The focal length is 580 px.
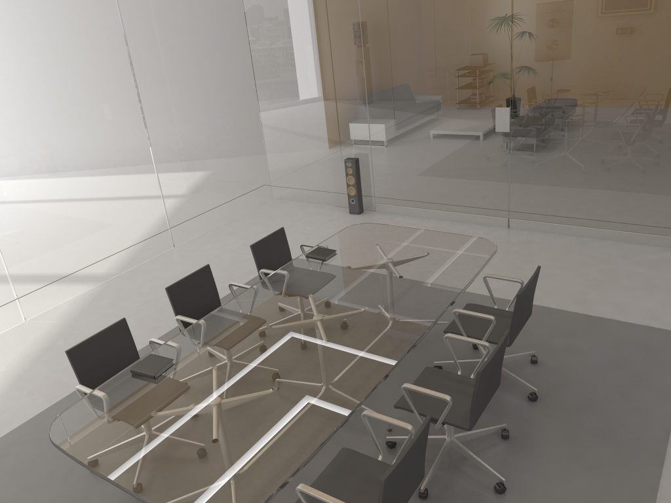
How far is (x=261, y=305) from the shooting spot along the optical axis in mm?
3814

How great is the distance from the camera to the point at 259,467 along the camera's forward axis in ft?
8.09

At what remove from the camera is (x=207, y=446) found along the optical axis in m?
2.62

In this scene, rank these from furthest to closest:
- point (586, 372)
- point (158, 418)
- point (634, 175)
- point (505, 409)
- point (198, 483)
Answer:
point (634, 175) > point (586, 372) > point (505, 409) > point (158, 418) > point (198, 483)

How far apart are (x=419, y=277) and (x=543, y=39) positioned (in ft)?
9.93

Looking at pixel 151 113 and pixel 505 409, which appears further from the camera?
pixel 151 113

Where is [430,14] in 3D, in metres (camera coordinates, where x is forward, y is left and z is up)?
(6.01, -0.99, 2.46)

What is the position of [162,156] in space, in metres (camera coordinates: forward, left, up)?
(6.62, 1.97, 1.09)

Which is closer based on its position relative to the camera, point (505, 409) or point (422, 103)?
point (505, 409)

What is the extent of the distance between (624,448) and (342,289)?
6.29ft

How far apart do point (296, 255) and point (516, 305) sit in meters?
3.27

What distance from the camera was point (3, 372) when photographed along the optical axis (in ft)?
15.6

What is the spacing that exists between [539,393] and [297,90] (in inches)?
195

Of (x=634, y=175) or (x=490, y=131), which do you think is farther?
(x=490, y=131)

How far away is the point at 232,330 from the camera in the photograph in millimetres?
3555

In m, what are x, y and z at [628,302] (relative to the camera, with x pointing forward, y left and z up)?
(4.75, -2.39, -0.42)

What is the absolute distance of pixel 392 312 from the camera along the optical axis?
11.7 feet

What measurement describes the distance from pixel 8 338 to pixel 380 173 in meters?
4.34

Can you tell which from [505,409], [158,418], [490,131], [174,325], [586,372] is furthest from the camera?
[490,131]

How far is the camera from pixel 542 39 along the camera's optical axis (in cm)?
551

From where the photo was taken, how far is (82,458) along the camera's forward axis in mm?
2636

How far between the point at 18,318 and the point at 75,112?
2.05 m

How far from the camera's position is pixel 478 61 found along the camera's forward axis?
233 inches
